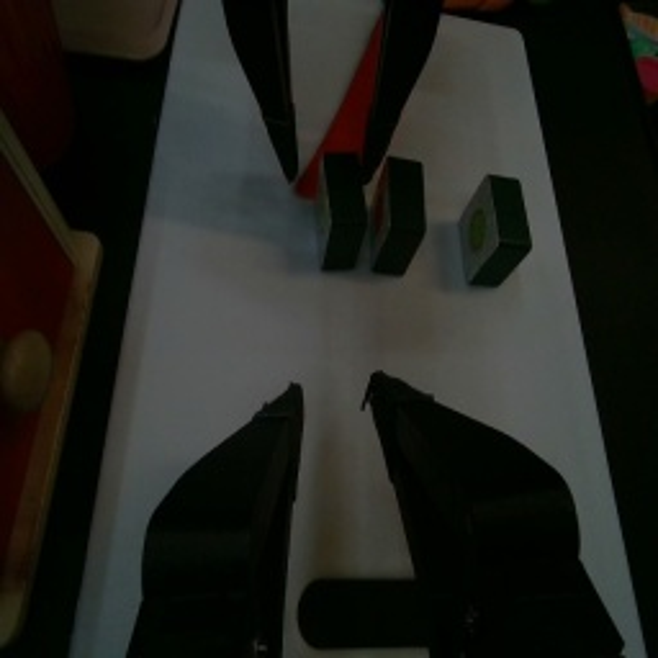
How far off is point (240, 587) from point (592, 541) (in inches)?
7.56

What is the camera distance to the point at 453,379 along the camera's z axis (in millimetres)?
203

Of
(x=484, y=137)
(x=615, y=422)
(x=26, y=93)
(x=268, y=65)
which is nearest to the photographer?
(x=268, y=65)

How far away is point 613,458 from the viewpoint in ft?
0.670

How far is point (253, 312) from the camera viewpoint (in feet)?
0.647

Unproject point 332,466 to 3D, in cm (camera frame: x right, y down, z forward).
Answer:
(0.2, 4.5, 18.3)

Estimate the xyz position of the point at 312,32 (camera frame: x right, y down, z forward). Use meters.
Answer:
(-0.011, -0.147, 0.254)

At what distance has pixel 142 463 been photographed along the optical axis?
17.1cm

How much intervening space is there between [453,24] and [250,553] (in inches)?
11.78

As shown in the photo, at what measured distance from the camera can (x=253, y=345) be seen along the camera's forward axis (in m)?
0.192

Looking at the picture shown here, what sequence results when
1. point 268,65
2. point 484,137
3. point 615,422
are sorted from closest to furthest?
point 268,65
point 615,422
point 484,137

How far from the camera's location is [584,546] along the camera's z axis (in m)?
0.189

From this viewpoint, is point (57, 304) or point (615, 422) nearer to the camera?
point (57, 304)

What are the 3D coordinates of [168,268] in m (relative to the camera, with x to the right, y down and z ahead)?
(-0.080, -0.025, 0.197)

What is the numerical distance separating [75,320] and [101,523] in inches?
2.70

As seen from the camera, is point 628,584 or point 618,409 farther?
point 618,409

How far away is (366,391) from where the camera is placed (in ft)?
0.636

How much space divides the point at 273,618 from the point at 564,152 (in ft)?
0.899

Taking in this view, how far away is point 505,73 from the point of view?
0.270m

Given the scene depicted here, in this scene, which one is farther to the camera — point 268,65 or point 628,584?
point 628,584

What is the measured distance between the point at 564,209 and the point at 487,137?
2.31 inches

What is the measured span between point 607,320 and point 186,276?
23.5cm

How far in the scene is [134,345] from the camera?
0.184m
